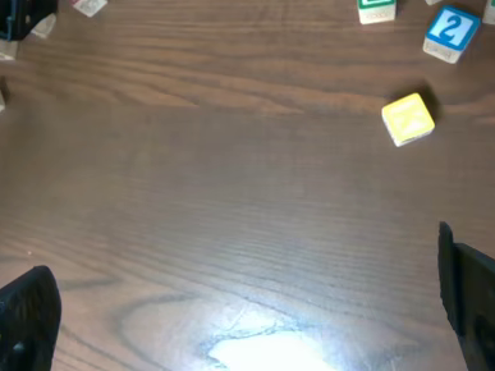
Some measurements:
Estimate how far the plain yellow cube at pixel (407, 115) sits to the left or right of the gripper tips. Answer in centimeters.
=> Best guess: 13.1cm right.
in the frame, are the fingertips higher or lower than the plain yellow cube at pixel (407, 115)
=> In the frame, the fingertips appear lower than the plain yellow cube at pixel (407, 115).
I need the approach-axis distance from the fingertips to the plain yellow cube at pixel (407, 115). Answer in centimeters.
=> 22.9cm.
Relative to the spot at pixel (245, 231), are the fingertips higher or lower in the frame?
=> In the frame, the fingertips appear lower than the spot at pixel (245, 231).
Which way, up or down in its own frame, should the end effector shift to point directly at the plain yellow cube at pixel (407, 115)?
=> Move down.
